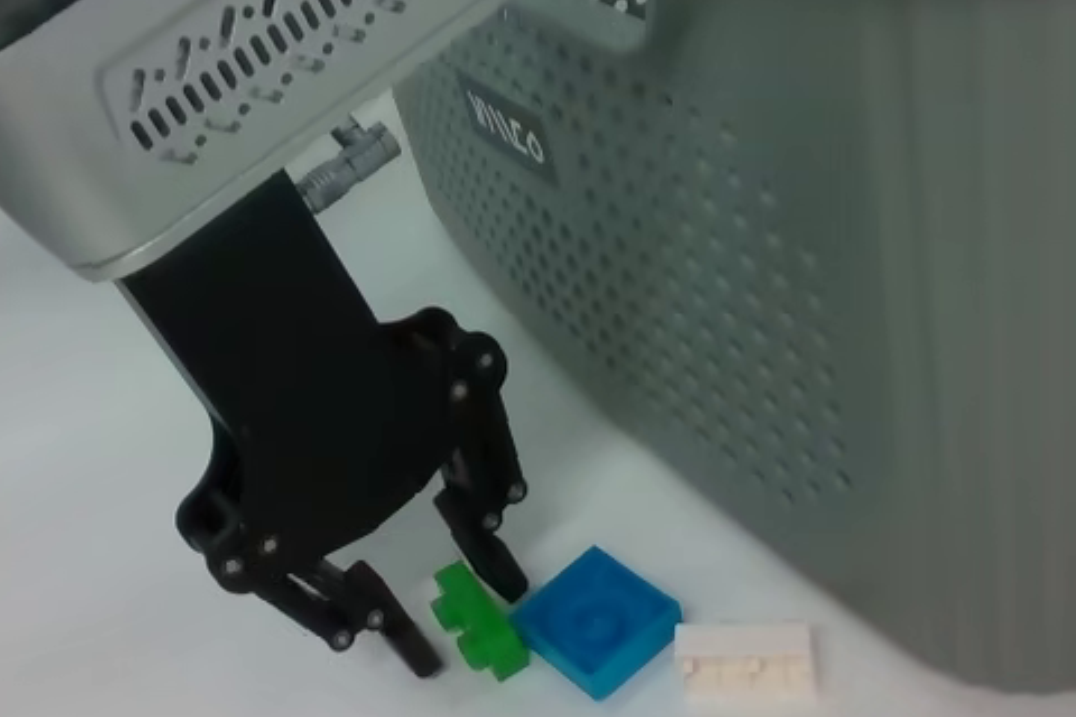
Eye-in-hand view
1. Which of the small green plastic block at (x=480, y=617) and the grey-green perforated storage bin at (x=783, y=189) is at the front, depth-wise?
grey-green perforated storage bin
2. Can you measure the grey-green perforated storage bin at (x=783, y=189) to the small green plastic block at (x=480, y=617)? In cm, please. Just the number.
15.1
3. Looking at this picture, how long is the small green plastic block at (x=480, y=617)? In cm, please. Just the number.
3.5
